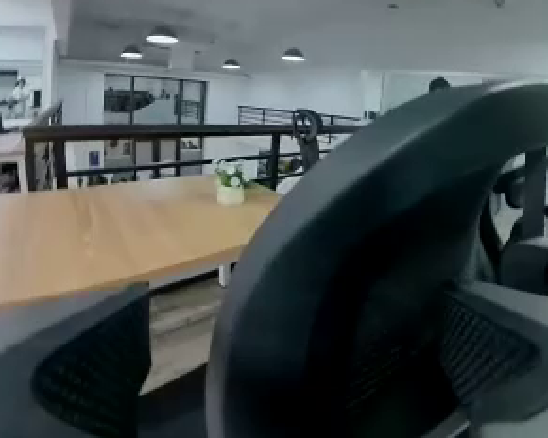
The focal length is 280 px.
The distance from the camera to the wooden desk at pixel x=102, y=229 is 91 centimeters.
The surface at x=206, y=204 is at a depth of 120 centimeters.
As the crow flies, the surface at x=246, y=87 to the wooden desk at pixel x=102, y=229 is 705 centimeters.
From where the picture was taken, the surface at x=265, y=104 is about 699 centimeters away.
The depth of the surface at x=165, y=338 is 158 centimeters.
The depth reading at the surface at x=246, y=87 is 702 centimeters.
